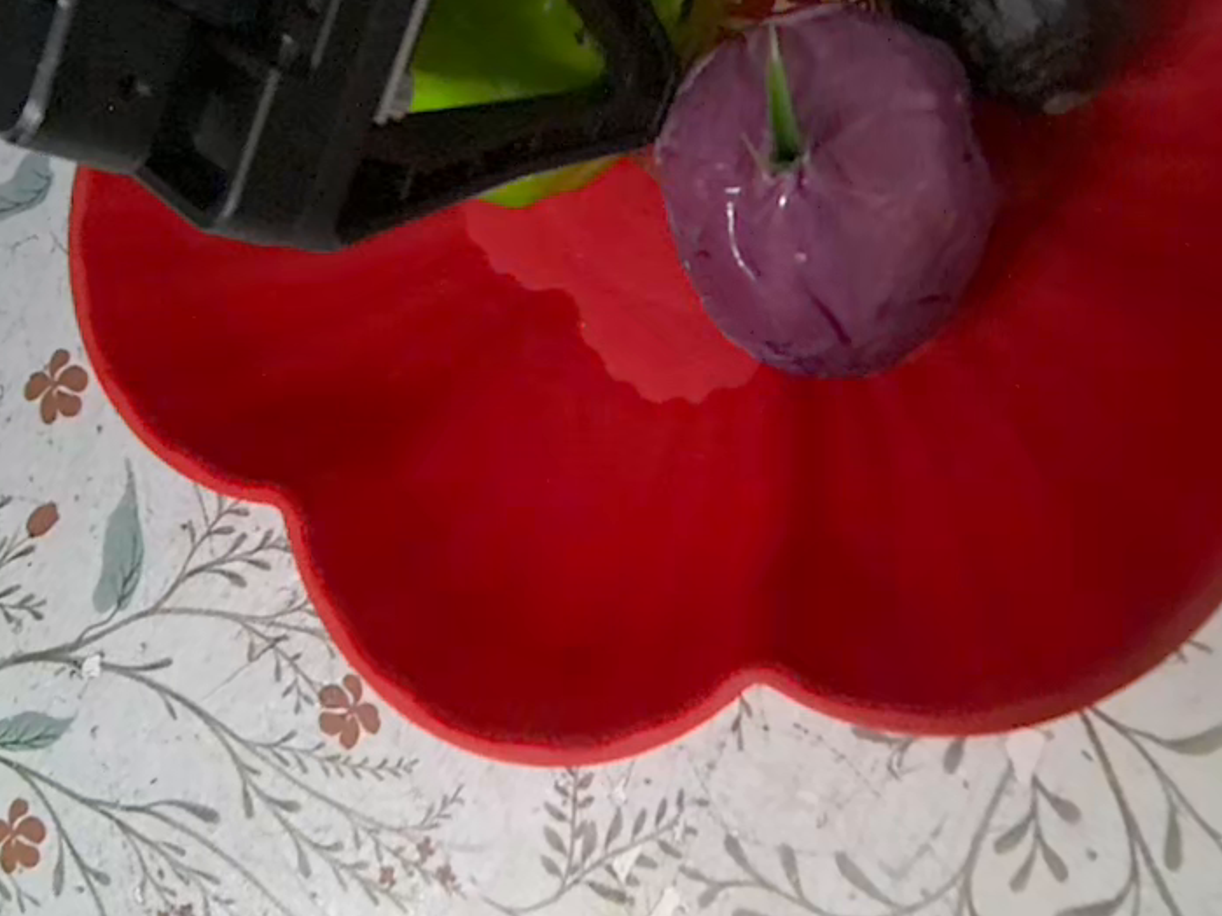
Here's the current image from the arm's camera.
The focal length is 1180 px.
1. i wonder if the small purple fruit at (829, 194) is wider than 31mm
yep
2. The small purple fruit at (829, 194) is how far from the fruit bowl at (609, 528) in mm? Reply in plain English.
From the fruit bowl at (609, 528) to the small purple fruit at (829, 194) it is 71mm.
